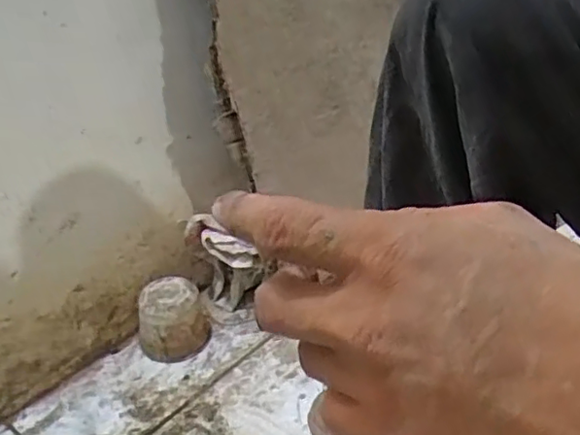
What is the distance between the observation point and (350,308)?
7.87 inches

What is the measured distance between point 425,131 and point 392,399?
0.262 metres

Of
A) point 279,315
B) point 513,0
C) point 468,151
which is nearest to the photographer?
point 279,315

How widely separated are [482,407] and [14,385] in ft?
2.257

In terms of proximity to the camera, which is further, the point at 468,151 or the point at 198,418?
the point at 198,418

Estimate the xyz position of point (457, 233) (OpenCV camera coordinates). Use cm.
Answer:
(5.2, 0.5, 19.3)

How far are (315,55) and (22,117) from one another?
366mm

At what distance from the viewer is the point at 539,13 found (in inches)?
13.56

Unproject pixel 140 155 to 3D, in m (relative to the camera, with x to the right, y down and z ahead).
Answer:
(-0.193, -0.080, 0.802)

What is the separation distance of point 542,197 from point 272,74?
454 mm

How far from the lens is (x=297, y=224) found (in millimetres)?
212

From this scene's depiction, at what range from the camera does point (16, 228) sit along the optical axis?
70.4cm

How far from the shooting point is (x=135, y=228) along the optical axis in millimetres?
835

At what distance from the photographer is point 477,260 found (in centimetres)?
18.7

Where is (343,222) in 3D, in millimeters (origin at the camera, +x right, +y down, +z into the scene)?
(18, 2, 208)

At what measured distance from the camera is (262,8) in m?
0.764

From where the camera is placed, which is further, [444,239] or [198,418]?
[198,418]

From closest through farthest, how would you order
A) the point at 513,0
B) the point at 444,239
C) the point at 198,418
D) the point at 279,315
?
the point at 444,239
the point at 279,315
the point at 513,0
the point at 198,418

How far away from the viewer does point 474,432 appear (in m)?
0.188

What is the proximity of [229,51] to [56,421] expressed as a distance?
0.484m

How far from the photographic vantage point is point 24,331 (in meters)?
0.735

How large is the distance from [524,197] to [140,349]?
1.909ft

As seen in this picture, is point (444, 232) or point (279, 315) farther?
point (279, 315)
